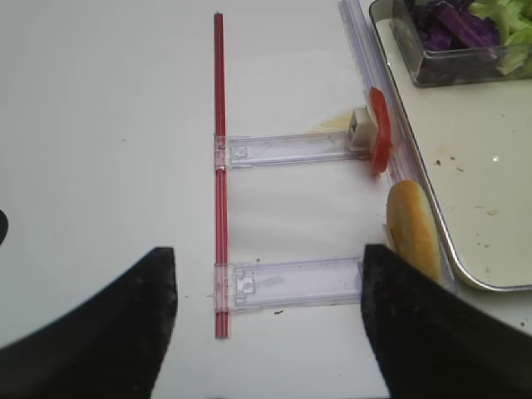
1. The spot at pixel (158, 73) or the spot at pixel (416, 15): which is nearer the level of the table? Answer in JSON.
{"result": "spot at pixel (158, 73)"}
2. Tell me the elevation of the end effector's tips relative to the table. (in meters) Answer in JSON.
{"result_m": 0.210}
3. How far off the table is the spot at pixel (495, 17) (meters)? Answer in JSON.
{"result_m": 0.039}
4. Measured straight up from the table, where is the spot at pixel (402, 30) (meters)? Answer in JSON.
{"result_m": 0.020}
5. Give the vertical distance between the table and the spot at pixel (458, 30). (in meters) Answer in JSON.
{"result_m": 0.035}
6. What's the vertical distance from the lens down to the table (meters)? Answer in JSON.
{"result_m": 0.327}
